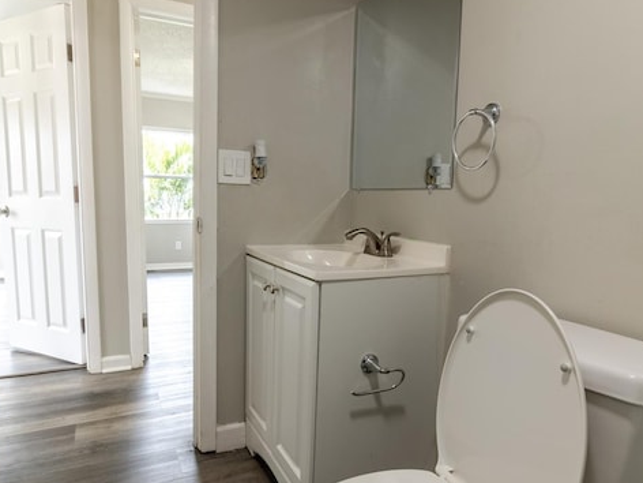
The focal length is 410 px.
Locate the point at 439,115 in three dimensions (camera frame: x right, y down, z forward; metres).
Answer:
(0.42, -0.44, 1.45)

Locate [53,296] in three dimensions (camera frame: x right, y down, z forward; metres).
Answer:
(-1.66, 0.34, 2.48)

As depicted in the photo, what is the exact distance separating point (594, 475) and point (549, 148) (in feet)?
2.43

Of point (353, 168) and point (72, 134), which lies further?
point (72, 134)

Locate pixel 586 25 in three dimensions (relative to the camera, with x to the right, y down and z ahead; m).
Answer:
(0.62, -0.51, 0.97)

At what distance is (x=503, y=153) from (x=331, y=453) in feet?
3.39

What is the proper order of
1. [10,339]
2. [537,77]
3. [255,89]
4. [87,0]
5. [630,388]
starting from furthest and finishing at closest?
1. [10,339]
2. [87,0]
3. [255,89]
4. [537,77]
5. [630,388]

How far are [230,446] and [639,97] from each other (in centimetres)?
180

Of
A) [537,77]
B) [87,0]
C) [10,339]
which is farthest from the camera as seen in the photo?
[10,339]

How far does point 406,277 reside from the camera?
1.28 metres

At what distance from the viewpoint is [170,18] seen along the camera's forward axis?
7.79 feet

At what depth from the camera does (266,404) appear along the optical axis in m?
1.51

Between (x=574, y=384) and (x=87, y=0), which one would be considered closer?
(x=574, y=384)

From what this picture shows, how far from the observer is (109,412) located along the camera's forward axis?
6.42ft

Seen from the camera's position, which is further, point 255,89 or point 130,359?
point 130,359

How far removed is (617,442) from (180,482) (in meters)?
1.42

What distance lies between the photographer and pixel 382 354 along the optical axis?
127cm

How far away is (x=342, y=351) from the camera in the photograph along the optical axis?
121 centimetres

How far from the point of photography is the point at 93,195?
2.30 meters

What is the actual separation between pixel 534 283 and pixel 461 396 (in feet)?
1.27

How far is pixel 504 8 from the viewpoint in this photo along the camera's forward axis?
1.18 metres

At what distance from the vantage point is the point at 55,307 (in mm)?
2491

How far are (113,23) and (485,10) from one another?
79.9 inches
